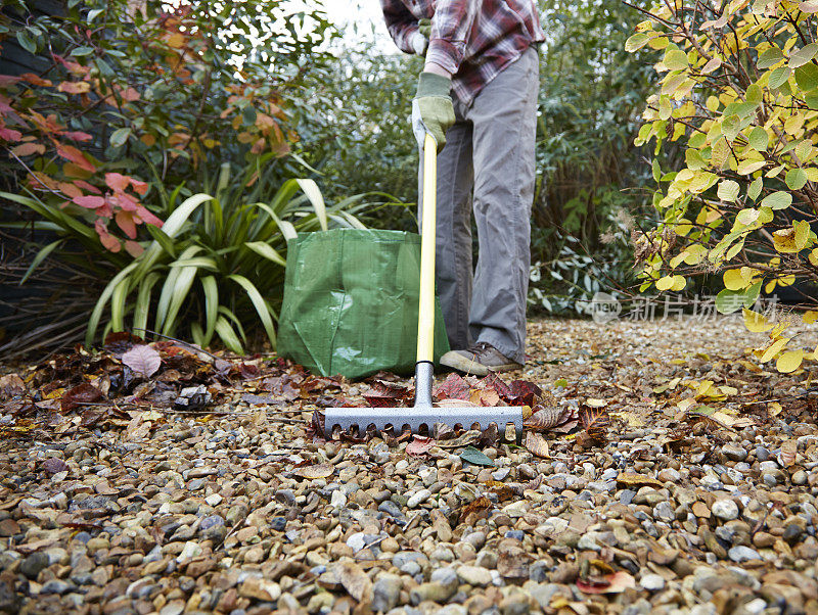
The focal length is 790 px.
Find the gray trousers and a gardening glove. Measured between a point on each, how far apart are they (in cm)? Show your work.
Gray trousers: at (496, 204), depth ≈ 237.9 cm
Gardening glove: at (433, 108), depth ≈ 220.6 cm
Gap across the image ≈ 31.5 cm
Depth gap = 237.9 - 220.6 = 17.3 cm
Total distance = sqrt(gap across the image^2 + depth gap^2) = sqrt(31.5^2 + 17.3^2) = 35.9 cm
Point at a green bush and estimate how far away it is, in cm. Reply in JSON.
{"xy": [206, 259], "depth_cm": 283.2}
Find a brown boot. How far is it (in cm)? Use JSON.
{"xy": [479, 360], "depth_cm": 236.1}
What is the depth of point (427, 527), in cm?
143.2
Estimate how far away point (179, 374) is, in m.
2.202
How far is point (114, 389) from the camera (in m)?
2.146
